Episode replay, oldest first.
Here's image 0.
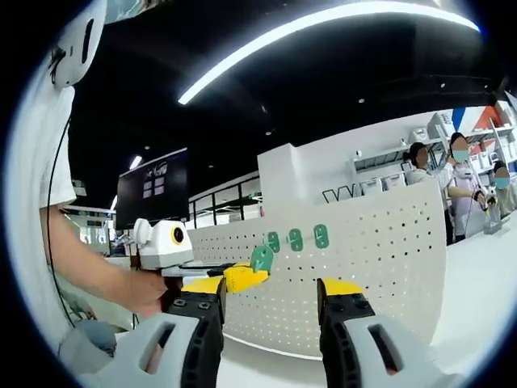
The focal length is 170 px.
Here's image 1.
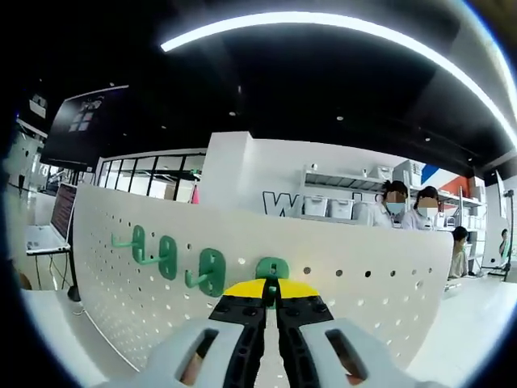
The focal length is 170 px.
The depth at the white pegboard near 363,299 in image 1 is 0.11m.
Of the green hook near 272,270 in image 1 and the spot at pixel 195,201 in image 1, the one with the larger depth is the spot at pixel 195,201 in image 1.
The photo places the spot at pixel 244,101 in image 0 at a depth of 2.13m.
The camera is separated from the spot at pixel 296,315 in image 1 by 0.06m.
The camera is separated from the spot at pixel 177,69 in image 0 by 1.29m.
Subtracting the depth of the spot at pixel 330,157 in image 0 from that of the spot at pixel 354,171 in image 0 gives -0.82m.
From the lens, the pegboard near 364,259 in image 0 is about 0.25m away.
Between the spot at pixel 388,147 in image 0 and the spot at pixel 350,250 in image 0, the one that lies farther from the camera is the spot at pixel 388,147 in image 0.
